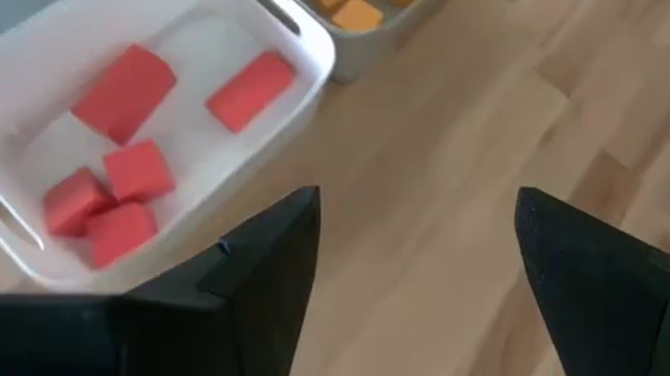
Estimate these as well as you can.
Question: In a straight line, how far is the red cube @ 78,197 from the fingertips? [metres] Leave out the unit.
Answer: 0.250

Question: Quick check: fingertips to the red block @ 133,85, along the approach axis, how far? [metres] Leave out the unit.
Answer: 0.200

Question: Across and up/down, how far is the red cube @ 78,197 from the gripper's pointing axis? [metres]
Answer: 0.194 to the left and 0.073 down

